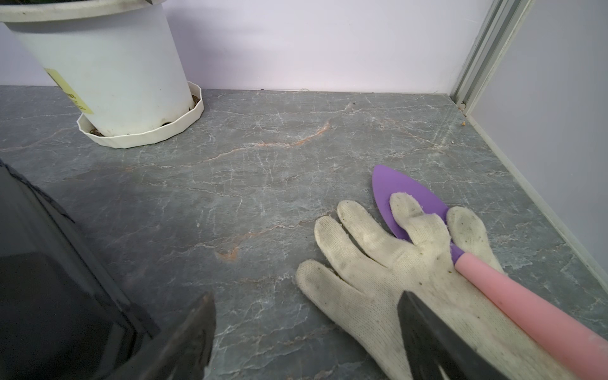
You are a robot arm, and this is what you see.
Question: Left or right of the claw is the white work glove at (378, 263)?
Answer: Right

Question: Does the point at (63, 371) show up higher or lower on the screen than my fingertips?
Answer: Lower

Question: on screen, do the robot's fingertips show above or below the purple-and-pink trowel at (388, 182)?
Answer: Below

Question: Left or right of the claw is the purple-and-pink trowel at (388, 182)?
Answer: Right

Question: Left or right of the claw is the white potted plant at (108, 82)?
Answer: Left

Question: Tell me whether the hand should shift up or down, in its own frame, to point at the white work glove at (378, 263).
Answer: Down

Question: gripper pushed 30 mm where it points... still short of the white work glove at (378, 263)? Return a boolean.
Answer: True

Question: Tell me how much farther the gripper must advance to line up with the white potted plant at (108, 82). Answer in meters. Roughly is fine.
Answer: 0.18 m

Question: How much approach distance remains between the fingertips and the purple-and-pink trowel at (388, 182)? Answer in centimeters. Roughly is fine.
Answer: 14 cm

